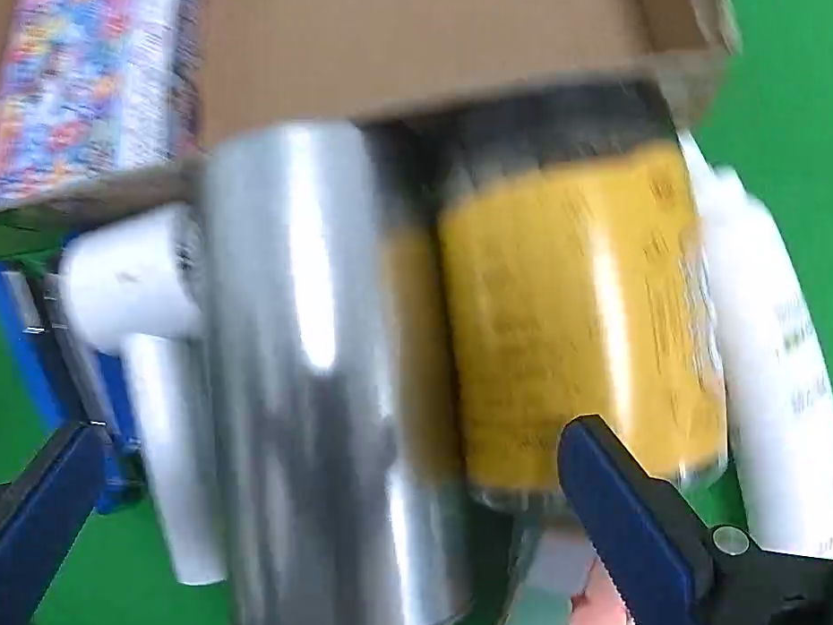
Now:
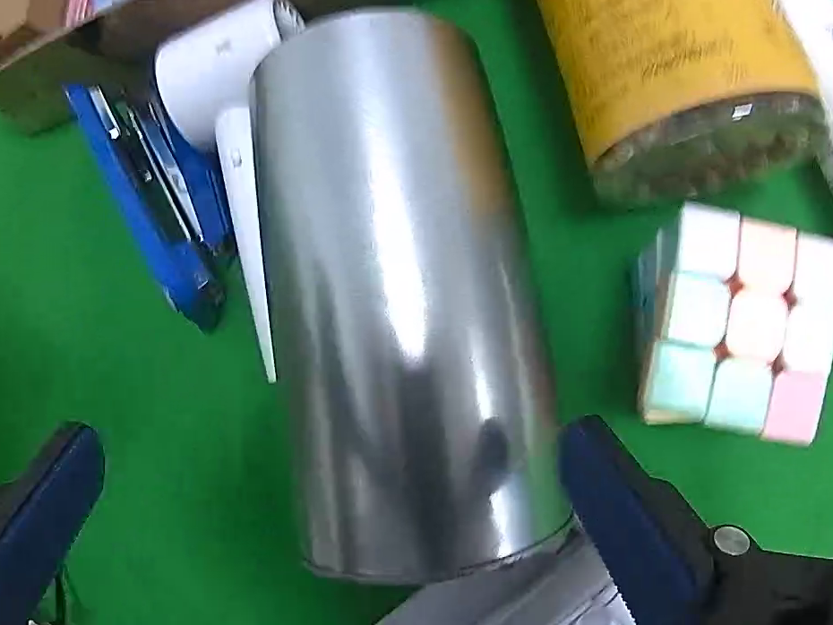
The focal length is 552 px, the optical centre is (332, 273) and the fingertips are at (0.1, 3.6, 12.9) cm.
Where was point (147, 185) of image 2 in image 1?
[60, 385]
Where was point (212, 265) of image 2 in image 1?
[121, 462]
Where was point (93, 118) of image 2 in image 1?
[9, 310]
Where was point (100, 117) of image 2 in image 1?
[16, 308]
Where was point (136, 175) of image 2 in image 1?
[50, 374]
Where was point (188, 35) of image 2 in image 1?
[97, 241]
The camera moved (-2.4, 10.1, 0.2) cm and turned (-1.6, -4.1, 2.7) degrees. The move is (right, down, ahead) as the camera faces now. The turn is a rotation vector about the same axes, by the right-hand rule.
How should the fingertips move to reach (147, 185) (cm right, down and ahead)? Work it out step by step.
In image 1: (60, 385)
Lens distortion: too large to triangulate
Estimated depth ≈ 26.9 cm
Right of the camera ≈ -9.5 cm
Down from the camera ≈ -4.5 cm
Offset = (right, down, depth) − fingertips = (-9.5, -4.5, 26.9) − (0.1, 3.6, 12.9) = (-9.6, -8.1, 14.0) cm
Between the fingers? no
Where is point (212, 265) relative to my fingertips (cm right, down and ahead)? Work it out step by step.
In image 1: (121, 462)
Lens distortion: too large to triangulate
Estimated depth ≈ 27.0 cm
Right of the camera = (x − centre x) × depth ÷ focal length = (212 − 332) × 27.0 ÷ 552 = -5.9 cm
Down from the camera = (y − centre y) × depth ÷ focal length = (265 − 273) × 27.0 ÷ 552 = -0.4 cm
Offset = (right, down, depth) − fingertips = (-5.9, -0.4, 27.0) − (0.1, 3.6, 12.9) = (-6.0, -4.0, 14.1) cm
Between the fingers? no
